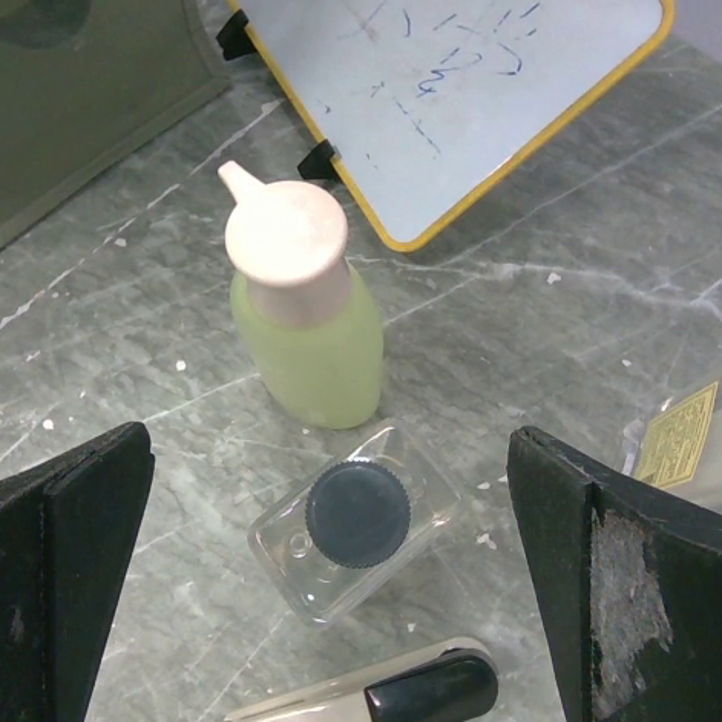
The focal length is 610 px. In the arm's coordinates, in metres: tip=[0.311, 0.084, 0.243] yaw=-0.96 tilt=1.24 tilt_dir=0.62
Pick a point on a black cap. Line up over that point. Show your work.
Black cap: pixel (359, 509)
Spot straight below the gripper: (348, 473)
Offset right in the picture: about 0.004 m
Offset up in the picture: about -0.012 m
Picture right, in the arm's axes = (cos(yaw), sin(yaw)) = (cos(-0.96), sin(-0.96)) = (0.574, -0.819)
Picture up, in the arm's axes = (-sin(yaw), cos(yaw)) = (0.819, 0.574)
Move = offset right * picture right + offset up * picture up = 0.004 * (0.574, -0.819) + (-0.012) * (0.819, 0.574) = (-0.008, -0.010) m
Goal = tip + move = (0.311, 0.084) + (-0.008, -0.010) = (0.303, 0.074) m
Distance to move = sqrt((-0.008)^2 + (-0.010)^2) = 0.013 m
Lined up to begin with (within 0.02 m)? 0.013 < 0.02, so yes
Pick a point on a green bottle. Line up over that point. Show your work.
Green bottle: pixel (304, 310)
Spot straight below the gripper: (348, 473)
Offset right in the picture: about -0.020 m
Offset up in the picture: about 0.071 m
Picture right, in the arm's axes = (cos(yaw), sin(yaw)) = (cos(-0.96), sin(-0.96)) = (0.574, -0.819)
Picture up, in the arm's axes = (-sin(yaw), cos(yaw)) = (0.819, 0.574)
Move = offset right * picture right + offset up * picture up = -0.020 * (0.574, -0.819) + 0.071 * (0.819, 0.574) = (0.047, 0.057) m
Goal = tip + move = (0.311, 0.084) + (0.047, 0.057) = (0.358, 0.141) m
Distance to move = sqrt(0.047^2 + 0.057^2) = 0.074 m
Lined up to begin with (within 0.02 m)? 0.074 >= 0.02, so no
